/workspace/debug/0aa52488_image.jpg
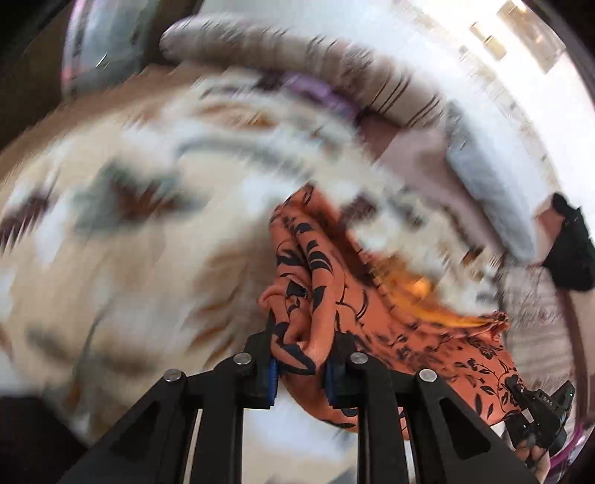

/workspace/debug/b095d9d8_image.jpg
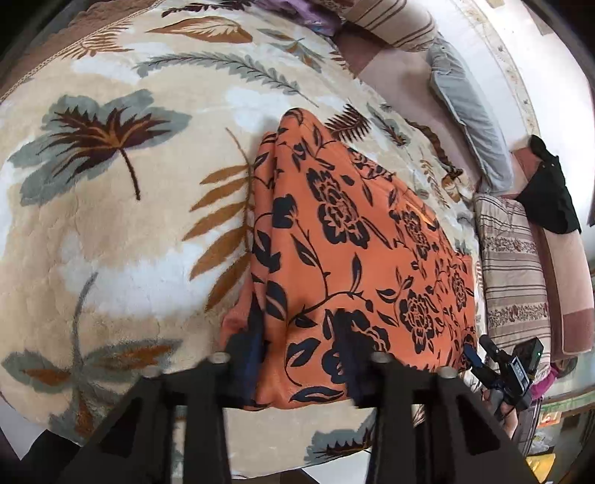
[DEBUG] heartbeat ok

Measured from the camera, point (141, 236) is 116 millimetres away.
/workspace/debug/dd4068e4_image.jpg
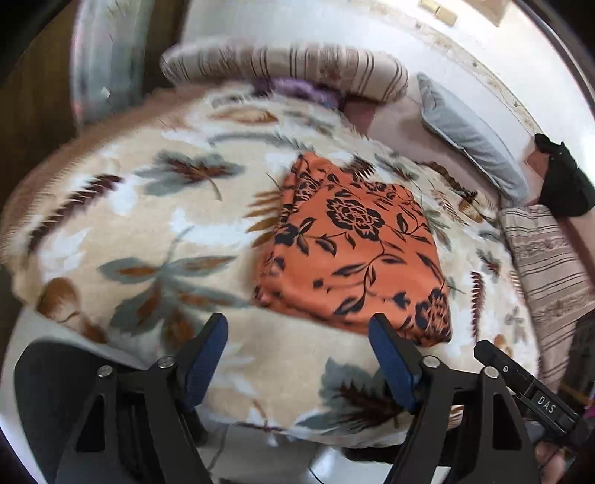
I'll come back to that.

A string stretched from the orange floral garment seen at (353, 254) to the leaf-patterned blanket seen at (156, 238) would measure 210 millimetres.
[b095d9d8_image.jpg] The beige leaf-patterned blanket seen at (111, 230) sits 105 millimetres from the camera.
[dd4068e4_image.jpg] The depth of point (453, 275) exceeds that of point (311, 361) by 163 millimetres.
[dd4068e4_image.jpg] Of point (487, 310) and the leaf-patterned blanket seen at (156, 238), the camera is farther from point (487, 310).
